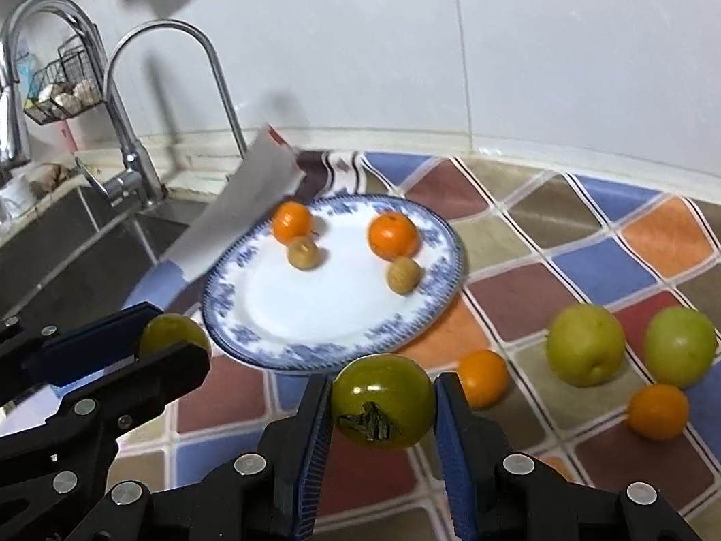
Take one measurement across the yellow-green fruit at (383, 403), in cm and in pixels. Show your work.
Real size ≈ 2.7 cm
Opposite edges: (383, 354), (383, 448)
Size in pixels = 448 − 354 = 94 px
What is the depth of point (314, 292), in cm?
33.7
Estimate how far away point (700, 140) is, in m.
0.274
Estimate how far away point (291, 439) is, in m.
0.087
